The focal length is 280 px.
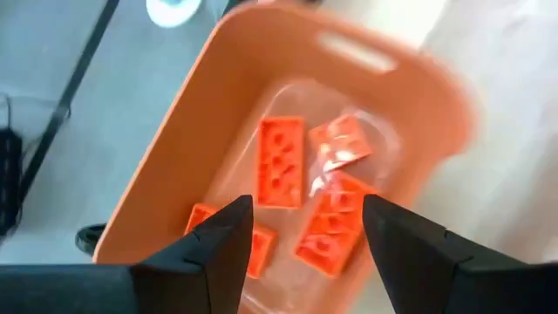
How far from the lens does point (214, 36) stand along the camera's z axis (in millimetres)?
158

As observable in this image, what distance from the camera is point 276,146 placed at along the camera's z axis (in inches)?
7.79

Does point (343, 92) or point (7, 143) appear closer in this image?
point (343, 92)

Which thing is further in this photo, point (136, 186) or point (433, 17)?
point (433, 17)

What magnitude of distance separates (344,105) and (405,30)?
7.2 centimetres

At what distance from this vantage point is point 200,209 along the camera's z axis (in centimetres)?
21.9

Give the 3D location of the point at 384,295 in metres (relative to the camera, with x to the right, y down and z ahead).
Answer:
(0.073, 0.096, 0.199)

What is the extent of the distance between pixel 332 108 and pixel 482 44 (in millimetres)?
113

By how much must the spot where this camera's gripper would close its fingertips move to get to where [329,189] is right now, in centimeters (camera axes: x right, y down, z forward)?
(2.2, 0.1, 8.1)

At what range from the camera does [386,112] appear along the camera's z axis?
0.198 metres

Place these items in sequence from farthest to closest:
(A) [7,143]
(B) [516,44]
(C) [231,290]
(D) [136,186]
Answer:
(A) [7,143] > (B) [516,44] > (D) [136,186] > (C) [231,290]

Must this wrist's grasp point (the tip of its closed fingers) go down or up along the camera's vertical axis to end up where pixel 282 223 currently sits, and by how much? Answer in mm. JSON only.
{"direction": "down", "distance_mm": 30}

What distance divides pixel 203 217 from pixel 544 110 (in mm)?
248

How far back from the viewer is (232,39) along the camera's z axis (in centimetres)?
16.9

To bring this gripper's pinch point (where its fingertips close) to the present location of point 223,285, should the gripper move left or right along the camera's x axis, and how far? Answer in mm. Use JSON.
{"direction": "left", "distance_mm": 25}

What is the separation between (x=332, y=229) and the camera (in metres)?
0.183

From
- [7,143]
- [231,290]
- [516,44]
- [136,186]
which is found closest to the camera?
[231,290]

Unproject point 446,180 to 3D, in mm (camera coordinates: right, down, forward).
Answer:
(115, 14, 195)

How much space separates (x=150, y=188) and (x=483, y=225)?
220 millimetres

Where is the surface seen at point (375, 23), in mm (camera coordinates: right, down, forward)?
(72, -105, 216)

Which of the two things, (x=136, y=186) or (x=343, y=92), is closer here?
(x=136, y=186)

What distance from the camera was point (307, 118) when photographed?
0.717ft

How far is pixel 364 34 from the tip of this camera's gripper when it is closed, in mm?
92

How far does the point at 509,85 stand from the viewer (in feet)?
0.624

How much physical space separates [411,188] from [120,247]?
183mm

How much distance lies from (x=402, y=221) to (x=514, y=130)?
0.167m

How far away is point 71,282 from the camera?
0.117ft
